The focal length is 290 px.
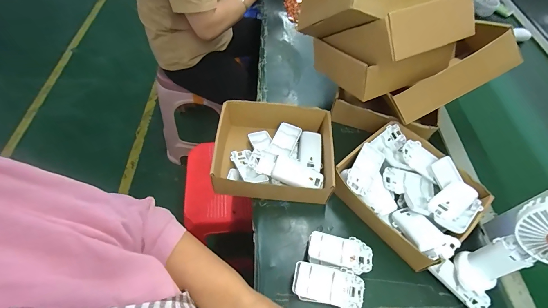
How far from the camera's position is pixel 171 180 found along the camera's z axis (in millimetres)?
1433

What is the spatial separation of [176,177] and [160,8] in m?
0.826

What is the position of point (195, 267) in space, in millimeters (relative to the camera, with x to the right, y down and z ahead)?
(-99, 143, 360)

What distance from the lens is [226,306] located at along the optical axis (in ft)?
1.113

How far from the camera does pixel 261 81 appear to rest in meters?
0.692

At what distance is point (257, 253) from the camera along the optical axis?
473mm

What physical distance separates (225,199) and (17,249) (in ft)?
1.976

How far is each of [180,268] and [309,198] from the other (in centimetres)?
24.0

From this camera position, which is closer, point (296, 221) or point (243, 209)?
point (296, 221)

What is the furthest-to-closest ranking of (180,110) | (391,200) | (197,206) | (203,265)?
1. (180,110)
2. (197,206)
3. (391,200)
4. (203,265)

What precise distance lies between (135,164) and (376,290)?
132.2 cm

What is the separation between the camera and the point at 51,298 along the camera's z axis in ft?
0.644

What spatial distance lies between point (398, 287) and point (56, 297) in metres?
0.443

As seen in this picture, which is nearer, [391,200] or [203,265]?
[203,265]

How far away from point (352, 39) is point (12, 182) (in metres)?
0.502

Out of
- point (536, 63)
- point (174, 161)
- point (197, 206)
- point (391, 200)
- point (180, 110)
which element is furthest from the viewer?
point (180, 110)

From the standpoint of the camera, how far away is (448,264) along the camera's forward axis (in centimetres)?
46.7

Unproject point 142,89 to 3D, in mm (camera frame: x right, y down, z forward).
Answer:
(-759, -371, 1644)

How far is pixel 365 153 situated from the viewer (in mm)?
504

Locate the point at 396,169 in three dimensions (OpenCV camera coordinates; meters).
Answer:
(0.224, 0.028, 0.522)

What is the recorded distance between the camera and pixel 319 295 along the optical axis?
407mm

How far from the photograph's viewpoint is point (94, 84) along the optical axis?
5.514 feet

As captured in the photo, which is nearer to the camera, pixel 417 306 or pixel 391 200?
pixel 417 306
